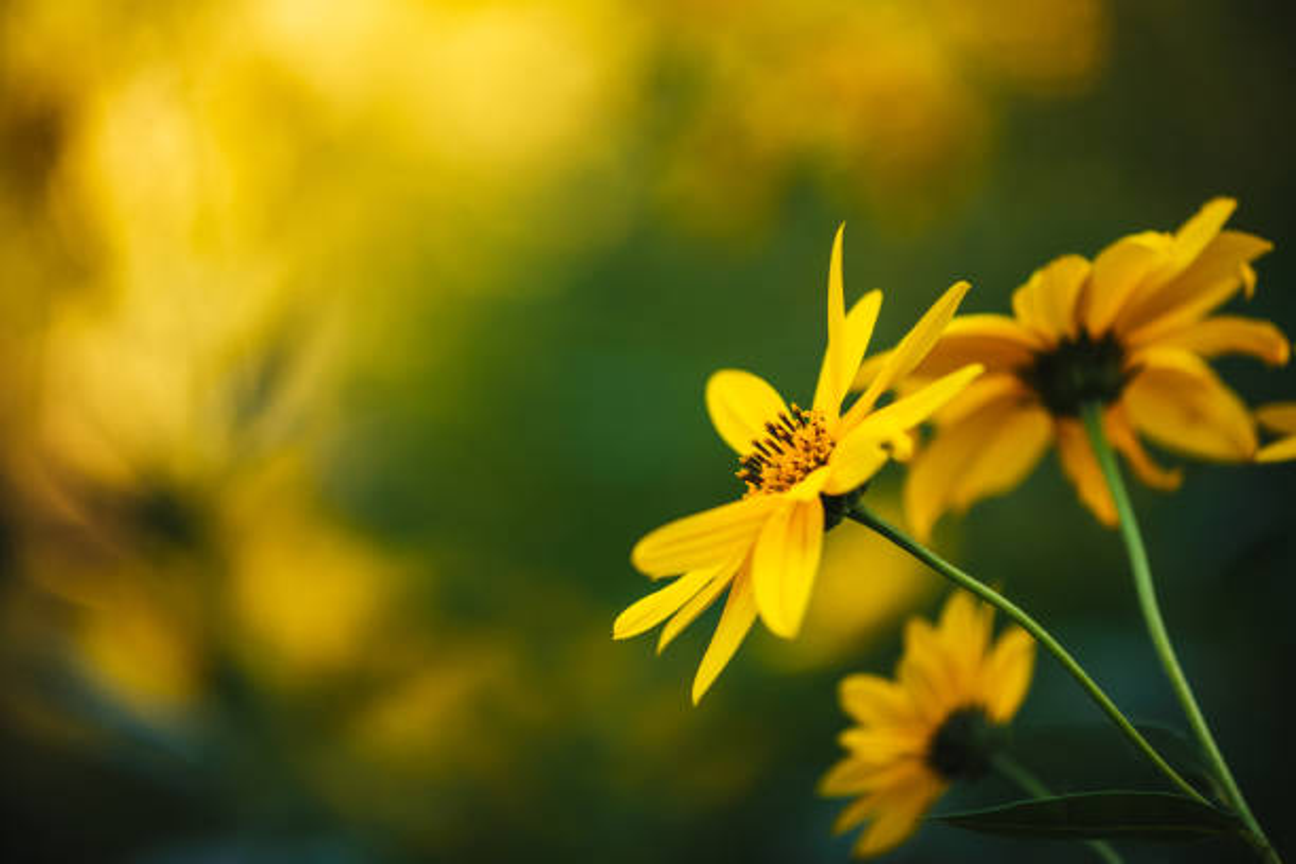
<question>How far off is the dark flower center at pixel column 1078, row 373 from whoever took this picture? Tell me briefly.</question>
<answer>Somewhere near 0.208 m.</answer>
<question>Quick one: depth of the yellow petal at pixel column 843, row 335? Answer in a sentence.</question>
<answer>The yellow petal at pixel column 843, row 335 sits about 0.181 m away.</answer>
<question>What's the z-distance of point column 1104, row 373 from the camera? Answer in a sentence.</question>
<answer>It's about 0.212 m away.</answer>
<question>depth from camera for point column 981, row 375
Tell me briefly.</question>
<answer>0.218 m or so.</answer>
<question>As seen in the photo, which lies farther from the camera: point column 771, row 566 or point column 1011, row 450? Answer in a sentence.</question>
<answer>Point column 1011, row 450 is deeper.</answer>
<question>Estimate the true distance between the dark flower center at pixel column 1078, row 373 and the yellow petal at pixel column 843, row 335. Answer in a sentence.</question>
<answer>I get 0.053 m.</answer>
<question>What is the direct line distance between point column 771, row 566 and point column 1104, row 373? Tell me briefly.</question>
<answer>Around 0.084 m, point to point.</answer>
